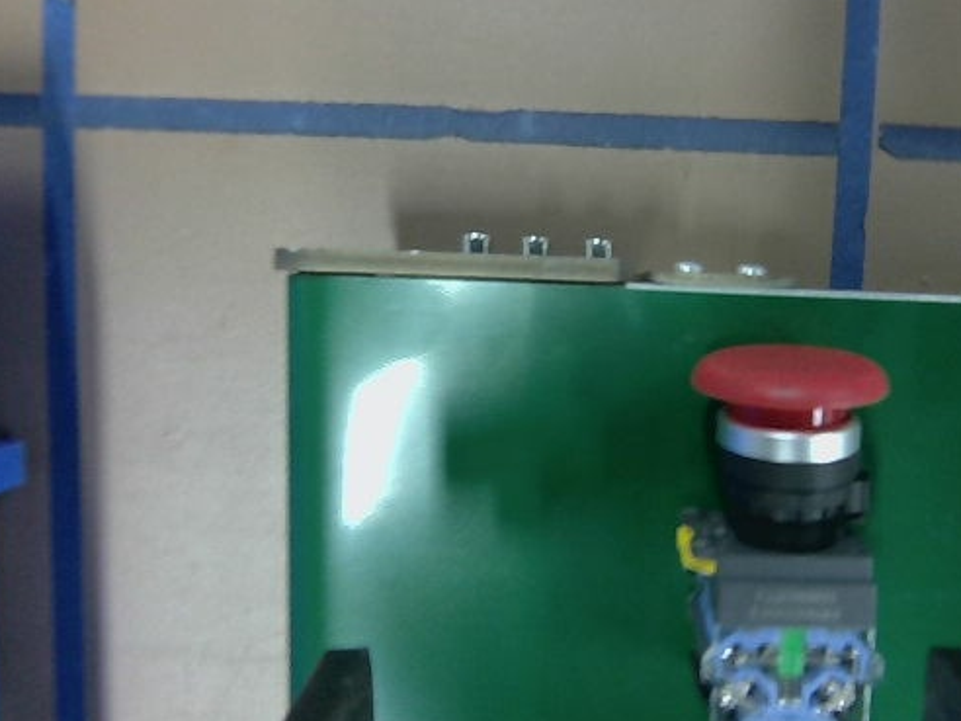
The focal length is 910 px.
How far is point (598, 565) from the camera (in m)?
0.22
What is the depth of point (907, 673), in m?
0.22
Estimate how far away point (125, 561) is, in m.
0.29
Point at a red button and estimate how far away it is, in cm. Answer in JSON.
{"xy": [770, 385], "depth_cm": 20.3}
